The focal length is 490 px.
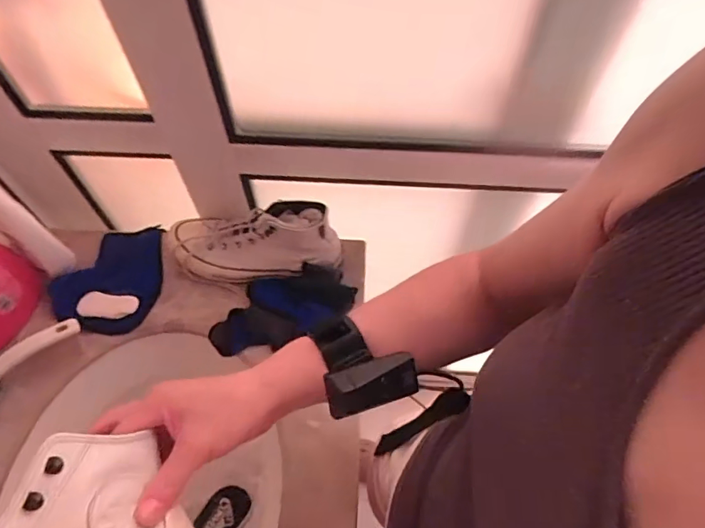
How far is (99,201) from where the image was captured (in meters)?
0.806

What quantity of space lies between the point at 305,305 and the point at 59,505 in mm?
419

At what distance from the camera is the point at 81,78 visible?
0.643 metres

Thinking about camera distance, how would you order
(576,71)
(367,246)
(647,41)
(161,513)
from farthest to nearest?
1. (367,246)
2. (576,71)
3. (647,41)
4. (161,513)

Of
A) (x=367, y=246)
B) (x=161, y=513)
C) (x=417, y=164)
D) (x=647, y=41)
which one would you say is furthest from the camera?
(x=367, y=246)

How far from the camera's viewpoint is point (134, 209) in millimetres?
811

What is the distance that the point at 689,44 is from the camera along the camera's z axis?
0.479m

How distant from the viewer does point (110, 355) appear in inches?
27.07

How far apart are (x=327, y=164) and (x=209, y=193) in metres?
0.185

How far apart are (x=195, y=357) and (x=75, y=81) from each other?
0.402 metres

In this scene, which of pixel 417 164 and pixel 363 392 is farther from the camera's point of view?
pixel 417 164

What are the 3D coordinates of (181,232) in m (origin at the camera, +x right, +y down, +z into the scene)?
(-0.251, -0.046, 0.721)

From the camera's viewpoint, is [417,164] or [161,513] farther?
[417,164]

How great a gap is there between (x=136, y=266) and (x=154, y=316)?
0.277 ft

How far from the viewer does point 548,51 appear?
534 mm

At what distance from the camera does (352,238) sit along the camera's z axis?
2.529ft

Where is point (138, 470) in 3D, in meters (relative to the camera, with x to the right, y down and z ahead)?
(-0.148, 0.143, 0.341)

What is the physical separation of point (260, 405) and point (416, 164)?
39.8cm

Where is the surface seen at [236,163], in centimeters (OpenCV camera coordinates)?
(-15.7, -13.6, 66.7)

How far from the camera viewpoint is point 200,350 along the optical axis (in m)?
0.698

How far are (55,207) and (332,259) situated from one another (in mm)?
477

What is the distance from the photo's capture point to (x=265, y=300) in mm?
702
